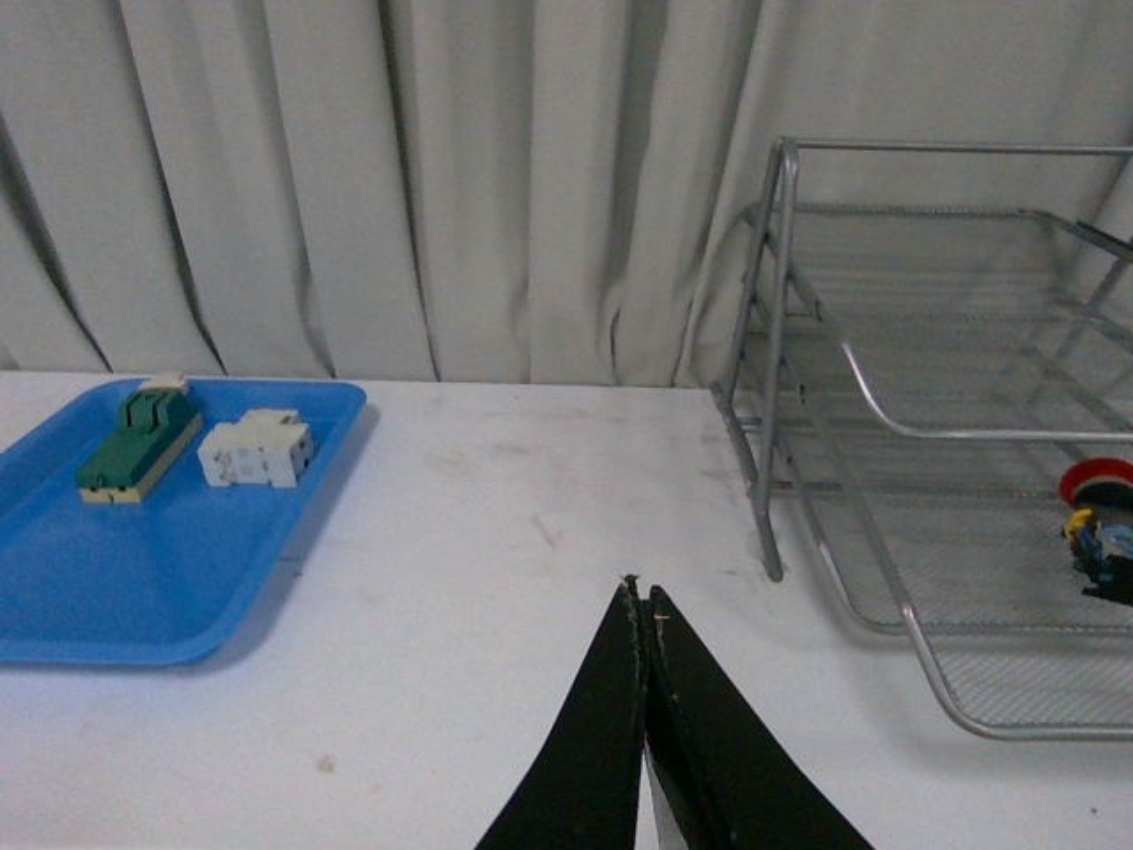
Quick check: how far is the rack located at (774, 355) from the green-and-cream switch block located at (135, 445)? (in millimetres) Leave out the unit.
507

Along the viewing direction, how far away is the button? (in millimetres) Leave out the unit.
346

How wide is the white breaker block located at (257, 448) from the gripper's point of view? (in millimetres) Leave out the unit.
87

